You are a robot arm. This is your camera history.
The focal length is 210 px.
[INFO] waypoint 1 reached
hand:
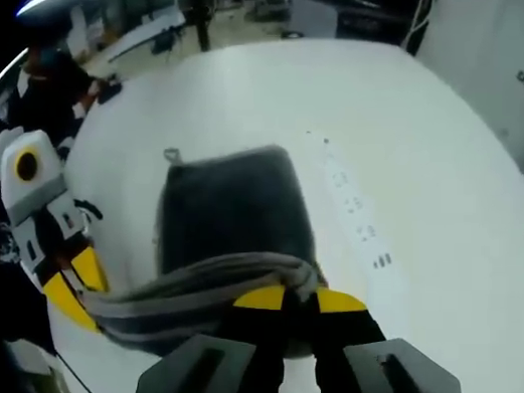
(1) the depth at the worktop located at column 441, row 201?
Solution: Estimated at 9.9 inches.
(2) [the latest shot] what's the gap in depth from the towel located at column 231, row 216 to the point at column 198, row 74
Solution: 8.9 inches.
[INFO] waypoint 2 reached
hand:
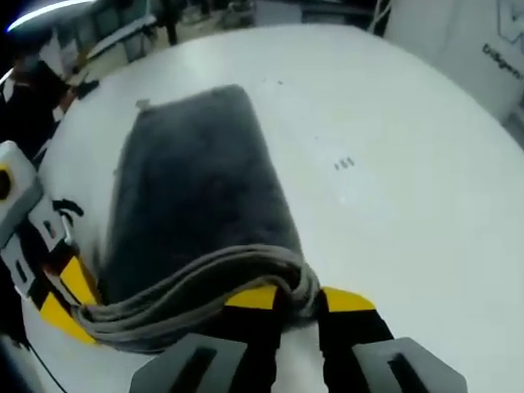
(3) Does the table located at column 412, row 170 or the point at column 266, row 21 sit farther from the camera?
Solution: The point at column 266, row 21 is further away.
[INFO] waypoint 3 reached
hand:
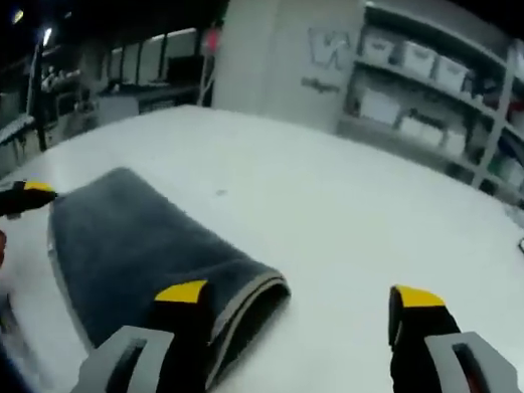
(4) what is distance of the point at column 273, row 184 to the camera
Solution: The point at column 273, row 184 sits about 15.4 inches away.
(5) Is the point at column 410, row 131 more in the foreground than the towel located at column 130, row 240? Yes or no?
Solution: no
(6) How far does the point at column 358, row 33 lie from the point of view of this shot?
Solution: Depth: 65.8 inches.
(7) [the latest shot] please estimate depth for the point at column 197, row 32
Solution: It's about 111.6 inches away.
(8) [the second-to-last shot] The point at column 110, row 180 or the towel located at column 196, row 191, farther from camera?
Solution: Looks like the point at column 110, row 180.
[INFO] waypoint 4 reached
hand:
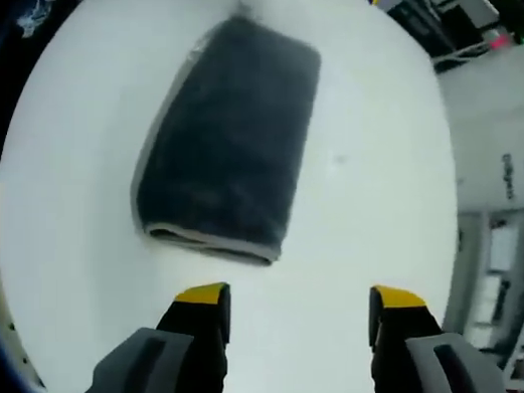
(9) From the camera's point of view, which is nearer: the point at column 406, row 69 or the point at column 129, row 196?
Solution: The point at column 129, row 196.
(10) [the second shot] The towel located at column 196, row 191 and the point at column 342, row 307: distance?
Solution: That's roughly 6.8 inches.
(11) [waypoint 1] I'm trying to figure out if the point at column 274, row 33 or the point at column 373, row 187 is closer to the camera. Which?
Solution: the point at column 373, row 187
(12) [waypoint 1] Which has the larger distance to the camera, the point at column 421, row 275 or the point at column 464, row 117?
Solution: The point at column 464, row 117 is the farther one.
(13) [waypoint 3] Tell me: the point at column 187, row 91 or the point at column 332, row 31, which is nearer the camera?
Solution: The closer one is the point at column 332, row 31.
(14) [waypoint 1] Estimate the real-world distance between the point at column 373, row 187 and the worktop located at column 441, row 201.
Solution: Just about 5.1 inches.
